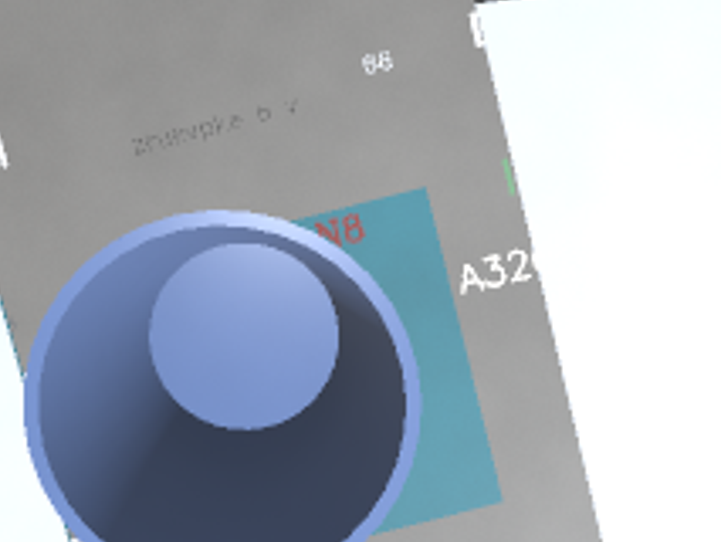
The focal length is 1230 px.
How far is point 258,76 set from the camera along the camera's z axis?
314 millimetres

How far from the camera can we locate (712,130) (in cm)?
34.2

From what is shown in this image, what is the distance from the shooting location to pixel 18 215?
0.32m

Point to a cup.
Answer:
(221,404)

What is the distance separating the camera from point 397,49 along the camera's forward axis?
31.4 cm

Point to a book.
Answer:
(292,106)

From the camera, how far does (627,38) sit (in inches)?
13.28
